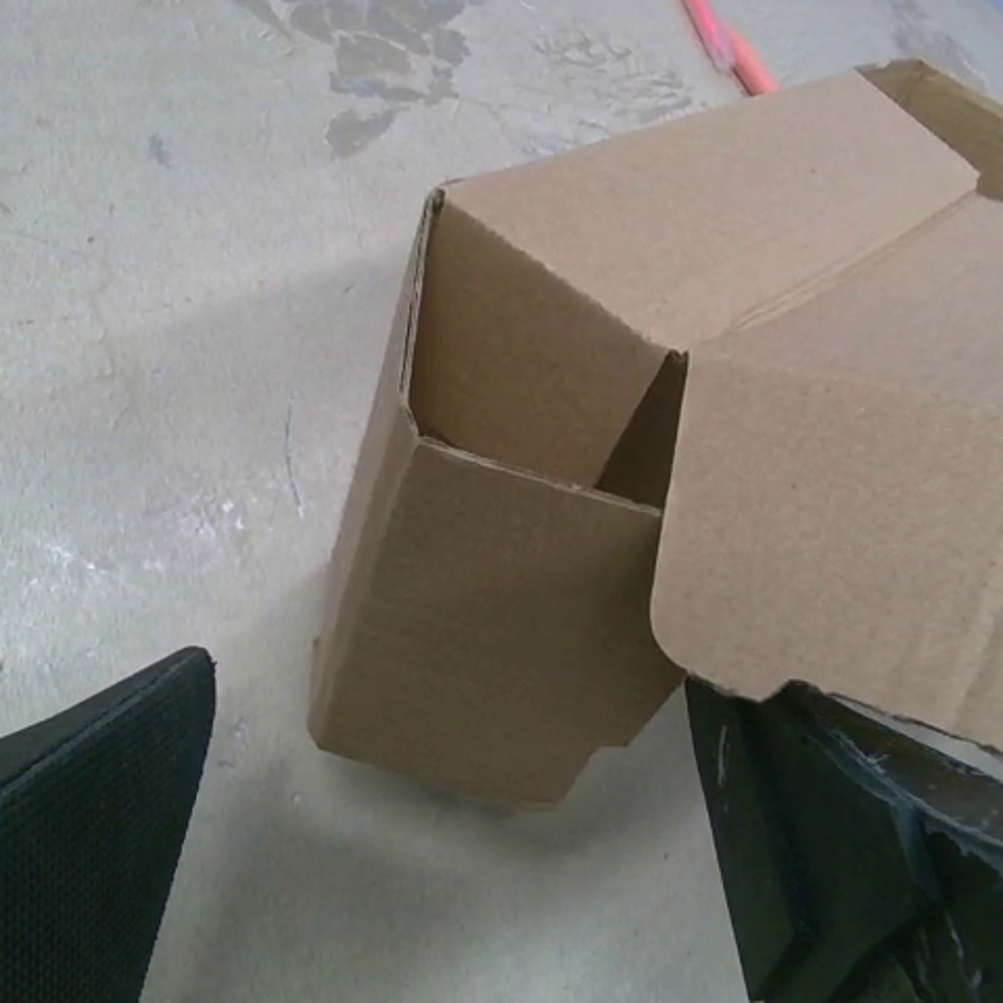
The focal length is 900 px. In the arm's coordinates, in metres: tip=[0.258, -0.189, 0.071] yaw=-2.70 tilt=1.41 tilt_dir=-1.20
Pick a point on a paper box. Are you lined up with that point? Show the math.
Paper box: at (838, 429)
Where the gripper would land, going straight down: (463, 656)
Gap right in the image ≈ 0.027 m
Gap up in the image ≈ 0.012 m
Image right, in the arm's axes = (cos(yaw), sin(yaw)) = (cos(-2.70), sin(-2.70)) = (-0.904, -0.427)
Image up, in the arm's axes = (-sin(yaw), cos(yaw)) = (0.427, -0.904)
Move = gap right × image right + gap up × image up = 0.027 × (-0.904, -0.427) + 0.012 × (0.427, -0.904) = (-0.019, -0.022) m
Target = tip + move = (0.258, -0.189) + (-0.019, -0.022) = (0.239, -0.211) m
Distance to move = √((-0.019)² + (-0.022)²) = 0.029 m
Lined up (within 0.02 m)? 0.029 ≥ 0.02, so no
